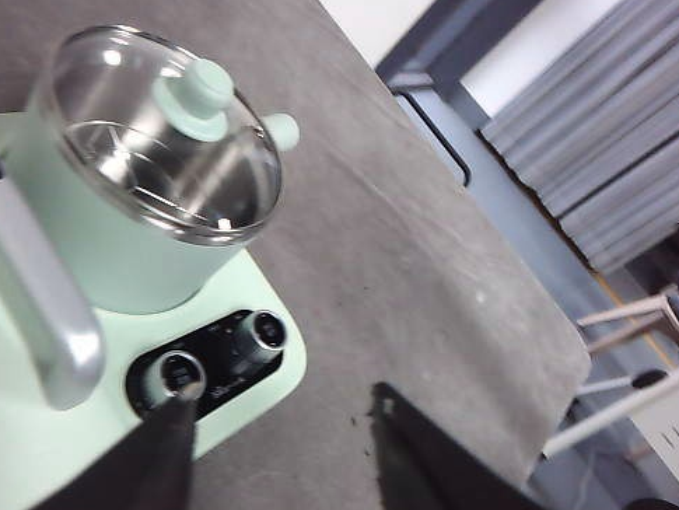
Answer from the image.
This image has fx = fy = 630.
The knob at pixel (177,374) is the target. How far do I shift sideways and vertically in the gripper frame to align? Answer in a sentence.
Aligning the claw with the knob at pixel (177,374) in the gripper's frame takes 2.5 inches to the left and 5.0 inches down.
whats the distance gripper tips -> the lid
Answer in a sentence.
The distance from the fingertips to the lid is 10.8 inches.
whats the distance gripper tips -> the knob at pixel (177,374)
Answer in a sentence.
The distance from the fingertips to the knob at pixel (177,374) is 10.2 inches.
